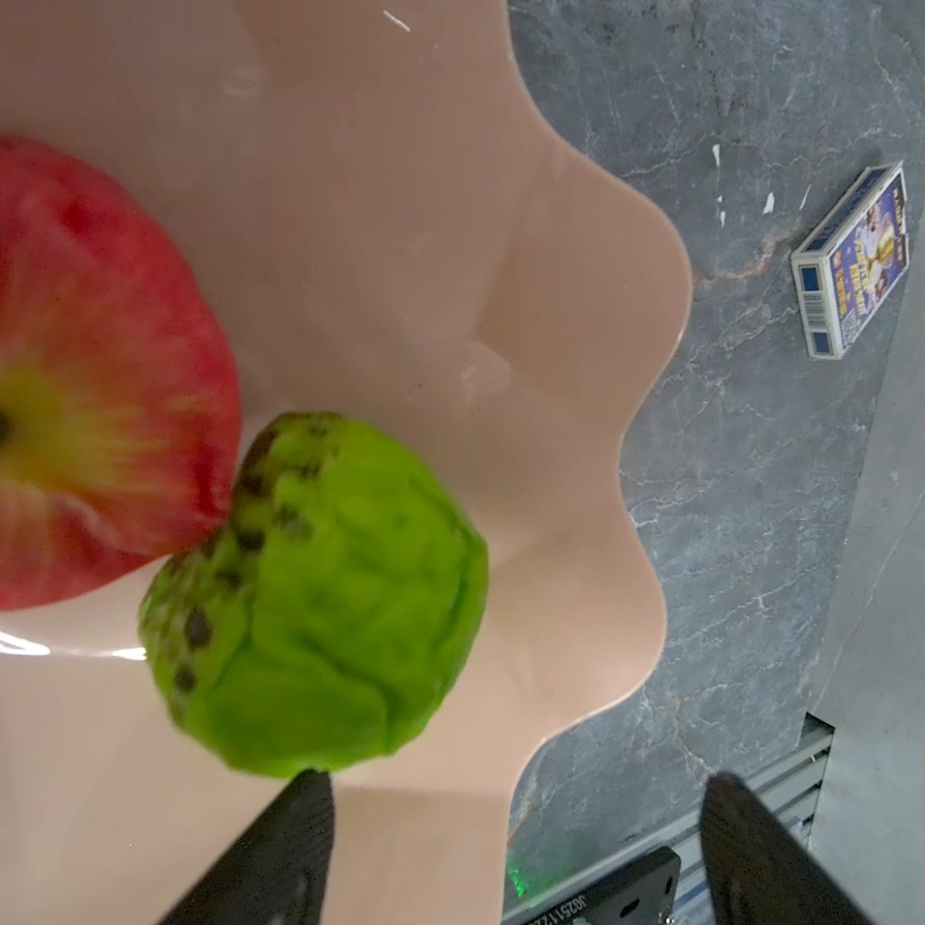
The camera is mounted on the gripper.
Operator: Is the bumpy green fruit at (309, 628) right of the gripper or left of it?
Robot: left
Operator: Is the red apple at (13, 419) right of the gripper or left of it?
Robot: left
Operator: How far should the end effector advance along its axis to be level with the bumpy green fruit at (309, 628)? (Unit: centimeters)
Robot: 1.4 centimetres
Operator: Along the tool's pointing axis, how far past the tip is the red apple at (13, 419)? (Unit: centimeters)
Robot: 0.8 centimetres
